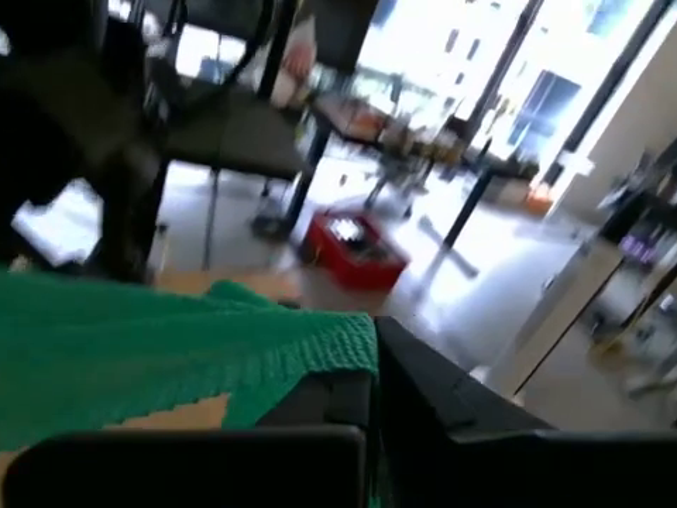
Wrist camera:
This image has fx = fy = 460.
estimated depth of the point at [329, 398]:
0.07m
the point at [195, 212] z-depth:
2.67m
Euclidean the point at [605, 167]–the point at [533, 92]:
1.10m
the point at [550, 385] distance from lens:
2.53m
Distance (the point at [291, 170], the point at [550, 385]):
2.14m
the point at [291, 170] depth (from camera):
1.12m
